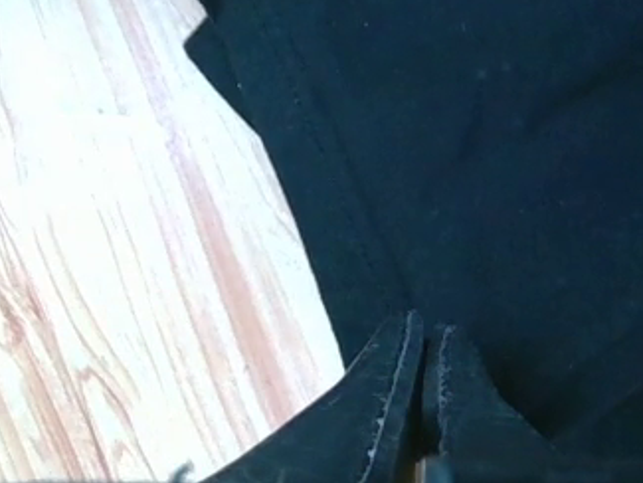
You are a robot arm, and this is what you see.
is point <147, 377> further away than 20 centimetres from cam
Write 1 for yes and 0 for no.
1
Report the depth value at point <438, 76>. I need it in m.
0.227 metres
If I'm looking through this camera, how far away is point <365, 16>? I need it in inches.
9.2 inches
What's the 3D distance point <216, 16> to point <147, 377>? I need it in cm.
10.6 centimetres
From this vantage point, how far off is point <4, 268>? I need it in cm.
27.1 centimetres
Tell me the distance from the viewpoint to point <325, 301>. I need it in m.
0.244 metres
